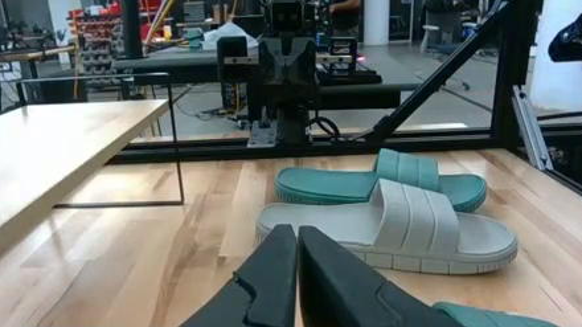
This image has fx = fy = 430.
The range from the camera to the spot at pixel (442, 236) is 0.435 metres.
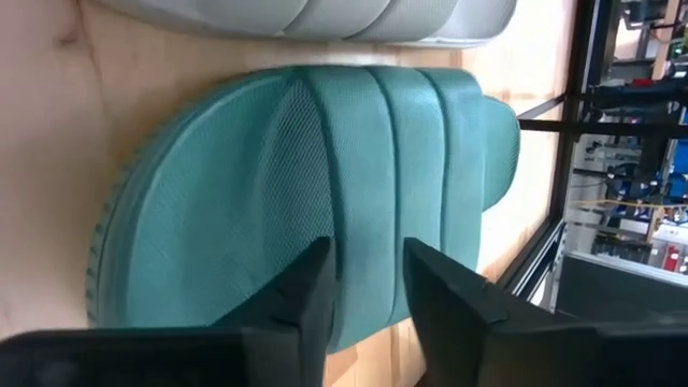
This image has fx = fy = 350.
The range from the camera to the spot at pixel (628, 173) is 2.792 metres.
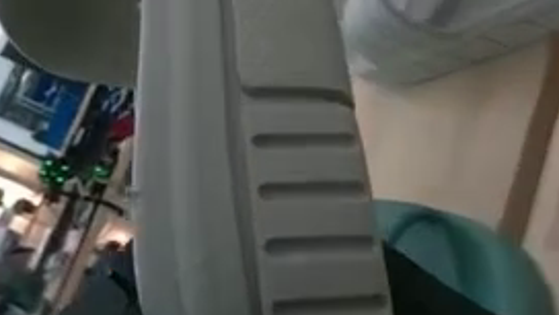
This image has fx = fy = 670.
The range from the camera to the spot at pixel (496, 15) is 0.285 metres.
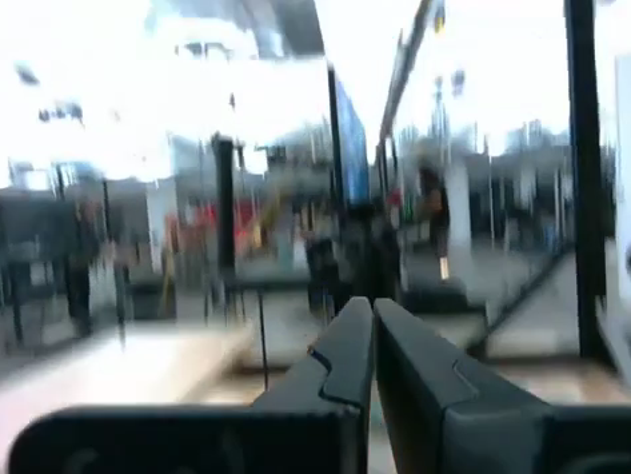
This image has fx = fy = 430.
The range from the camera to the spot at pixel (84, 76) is 3.632 metres.
